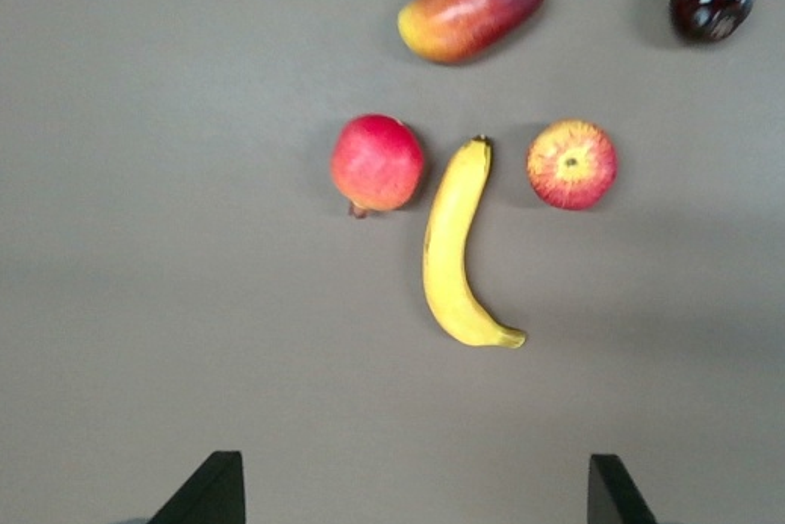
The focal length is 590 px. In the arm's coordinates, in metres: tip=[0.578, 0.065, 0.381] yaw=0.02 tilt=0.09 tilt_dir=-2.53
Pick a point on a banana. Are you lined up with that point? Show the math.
Banana: at (463, 317)
Where the gripper would land: (472, 272)
Error right in the picture ≈ -0.007 m
Error up in the picture ≈ -0.035 m
Picture right, in the arm's axes = (cos(yaw), sin(yaw)) = (cos(0.02), sin(0.02)) = (1.000, 0.020)
Picture up, in the arm's axes = (-sin(yaw), cos(yaw)) = (-0.020, 1.000)
Move = error right × picture right + error up × picture up = -0.007 × (1.000, 0.020) + (-0.035) × (-0.020, 1.000) = (-0.006, -0.035) m
New position = tip + move = (0.578, 0.065) + (-0.006, -0.035) = (0.572, 0.030) m
Distance to move = √((-0.006)² + (-0.035)²) = 0.036 m
Lined up (within 0.02 m)? 0.036 ≥ 0.02, so no
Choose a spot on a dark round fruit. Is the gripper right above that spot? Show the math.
Dark round fruit: at (711, 2)
Where the gripper would land: (472, 272)
Error right in the picture ≈ 0.189 m
Error up in the picture ≈ 0.216 m
Picture right, in the arm's axes = (cos(yaw), sin(yaw)) = (cos(0.02), sin(0.02)) = (1.000, 0.020)
Picture up, in the arm's axes = (-sin(yaw), cos(yaw)) = (-0.020, 1.000)
Move = error right × picture right + error up × picture up = 0.189 × (1.000, 0.020) + 0.216 × (-0.020, 1.000) = (0.185, 0.220) m
New position = tip + move = (0.578, 0.065) + (0.185, 0.220) = (0.763, 0.285) m
Distance to move = √(0.185² + 0.220²) = 0.287 m
Lined up (within 0.02 m)? 0.287 ≥ 0.02, so no
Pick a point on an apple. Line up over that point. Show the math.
Apple: at (570, 164)
Where the gripper would land: (472, 272)
Error right in the picture ≈ 0.082 m
Error up in the picture ≈ 0.095 m
Picture right, in the arm's axes = (cos(yaw), sin(yaw)) = (cos(0.02), sin(0.02)) = (1.000, 0.020)
Picture up, in the arm's axes = (-sin(yaw), cos(yaw)) = (-0.020, 1.000)
Move = error right × picture right + error up × picture up = 0.082 × (1.000, 0.020) + 0.095 × (-0.020, 1.000) = (0.080, 0.097) m
New position = tip + move = (0.578, 0.065) + (0.080, 0.097) = (0.658, 0.162) m
Distance to move = √(0.080² + 0.097²) = 0.126 m
Lined up to begin with (within 0.02 m)? 0.126 ≥ 0.02, so no
